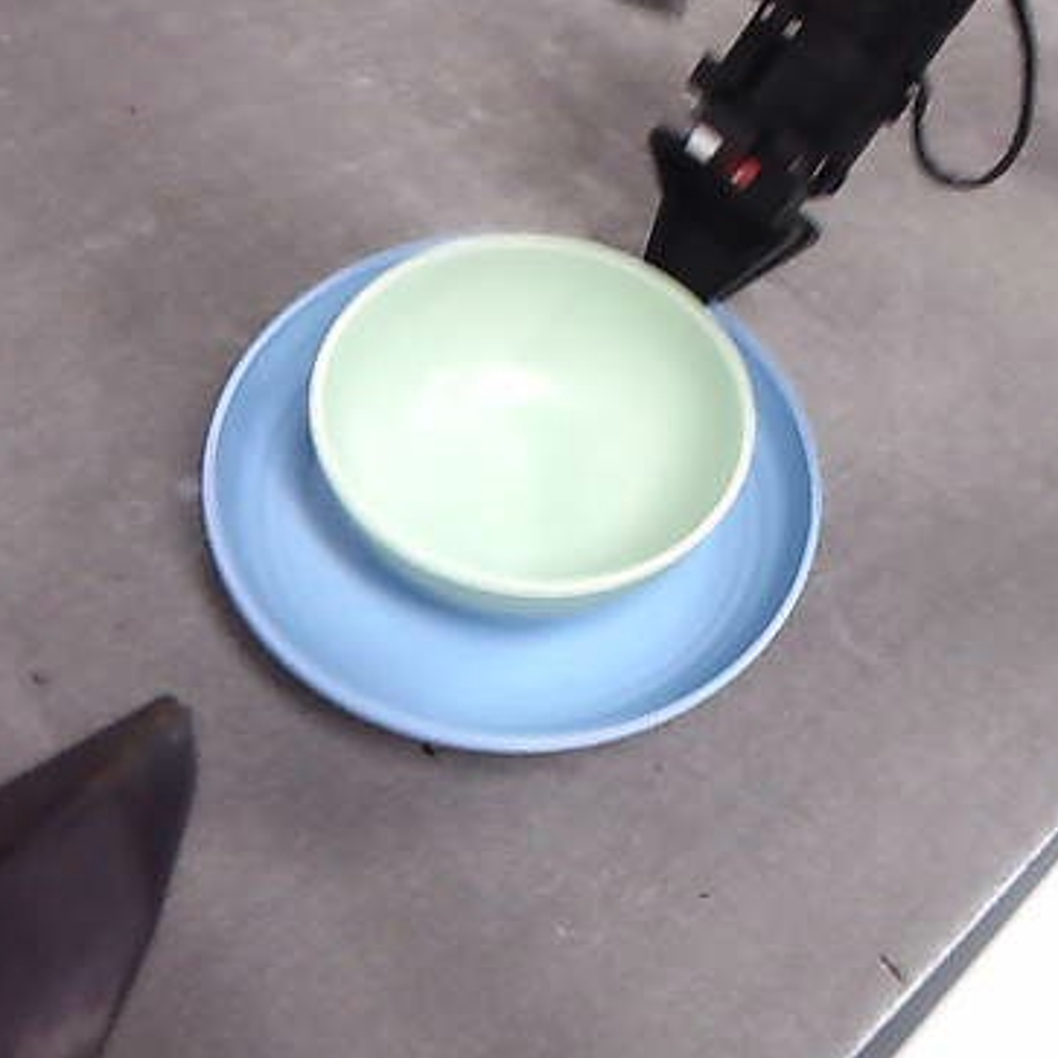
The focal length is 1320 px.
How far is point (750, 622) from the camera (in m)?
0.45
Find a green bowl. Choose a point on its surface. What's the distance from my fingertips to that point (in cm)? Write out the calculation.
Where the fingertips would meet: at (700, 727), depth ≈ 12.3 cm
Green bowl: at (534, 421), depth ≈ 48.9 cm
Forward = object depth - fingertip depth = 48.9 - 12.3 = 36.6 cm
Right of the fingertips ≈ -5.8 cm
Down from the fingertips ≈ -2.5 cm
Straight-line distance = √(forward² + right² + down²) = √(36.6² + (-5.8)² + (-2.5)²) = 37.1 cm
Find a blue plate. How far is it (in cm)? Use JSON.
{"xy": [438, 671], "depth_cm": 42.7}
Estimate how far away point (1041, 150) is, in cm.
70.9
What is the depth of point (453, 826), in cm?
40.9
